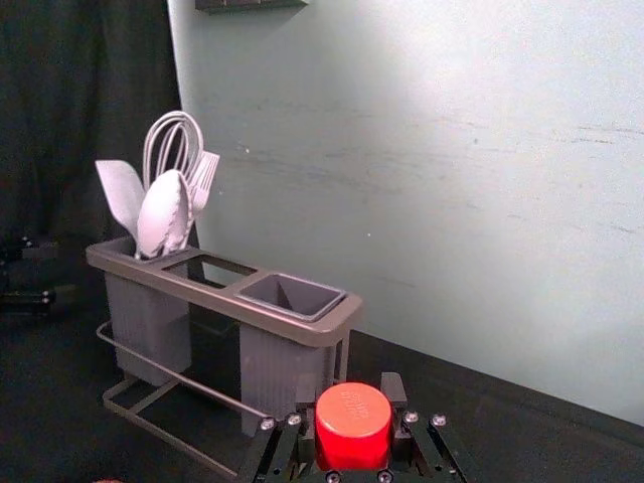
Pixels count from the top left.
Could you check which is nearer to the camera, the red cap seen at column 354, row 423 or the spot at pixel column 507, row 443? The red cap seen at column 354, row 423
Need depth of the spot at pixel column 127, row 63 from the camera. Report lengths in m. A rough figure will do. 0.87 meters
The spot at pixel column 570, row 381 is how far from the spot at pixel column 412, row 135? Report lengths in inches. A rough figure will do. 21 inches
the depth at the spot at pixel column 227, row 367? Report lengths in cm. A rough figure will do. 45 centimeters
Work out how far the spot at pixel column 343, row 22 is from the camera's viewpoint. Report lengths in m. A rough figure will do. 0.74 meters
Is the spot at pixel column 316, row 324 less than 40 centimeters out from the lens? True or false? True
